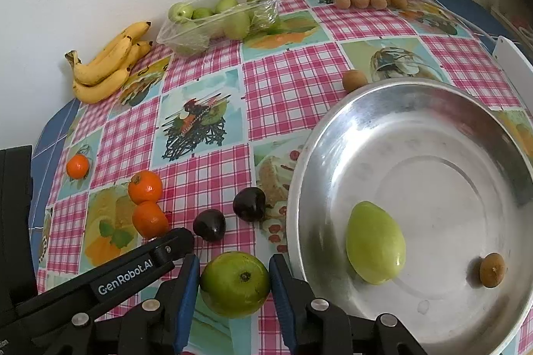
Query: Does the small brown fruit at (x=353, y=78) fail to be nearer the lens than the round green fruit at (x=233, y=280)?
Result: yes
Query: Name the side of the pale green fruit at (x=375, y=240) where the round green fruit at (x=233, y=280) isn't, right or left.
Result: right
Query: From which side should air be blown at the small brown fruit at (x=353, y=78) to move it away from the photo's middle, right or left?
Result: left
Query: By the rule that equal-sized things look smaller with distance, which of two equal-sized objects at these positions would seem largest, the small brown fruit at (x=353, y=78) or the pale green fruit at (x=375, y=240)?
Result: the pale green fruit
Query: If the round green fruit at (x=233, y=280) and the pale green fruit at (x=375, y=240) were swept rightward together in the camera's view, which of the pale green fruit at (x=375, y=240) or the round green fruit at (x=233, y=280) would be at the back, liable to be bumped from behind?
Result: the round green fruit
